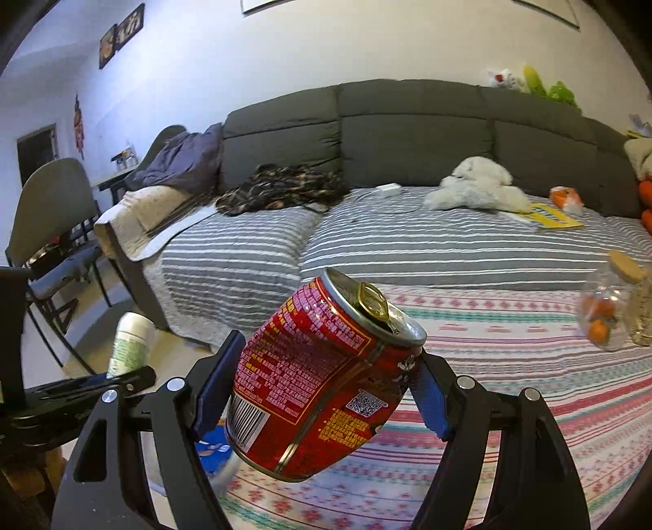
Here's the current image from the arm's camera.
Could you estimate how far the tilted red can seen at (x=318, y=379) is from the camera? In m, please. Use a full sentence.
The camera is separated from the tilted red can seen at (x=318, y=379) by 0.080 m.

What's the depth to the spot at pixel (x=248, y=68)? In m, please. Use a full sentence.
From where the picture was taken, the spot at pixel (x=248, y=68) is about 0.938 m away.

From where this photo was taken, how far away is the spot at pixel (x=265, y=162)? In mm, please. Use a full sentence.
The estimated depth of the spot at pixel (x=265, y=162) from the camera is 899 mm.

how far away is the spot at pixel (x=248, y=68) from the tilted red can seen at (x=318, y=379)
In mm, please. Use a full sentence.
Measured point to point, the tilted red can seen at (x=318, y=379) and the spot at pixel (x=248, y=68) are 1414 mm apart.

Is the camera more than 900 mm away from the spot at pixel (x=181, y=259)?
No.

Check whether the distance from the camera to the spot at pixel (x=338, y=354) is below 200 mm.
Yes.

